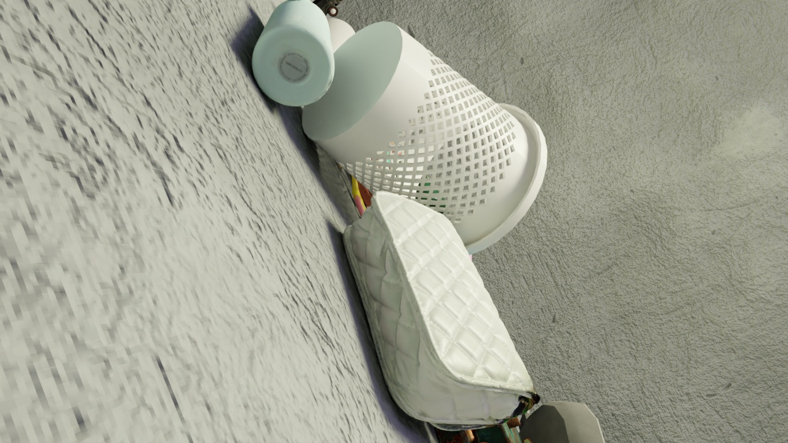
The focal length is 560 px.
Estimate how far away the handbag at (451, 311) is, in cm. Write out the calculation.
Endpoints: (377, 192), (493, 425)
Actual span ≈ 22.1 cm
Span in the image = √((493 - 377)² + (425 - 192)²) = 260 px
Distance from the camera = focal length · actual span / span in the image = 560 · 22.1 / 260 = 47.6 cm
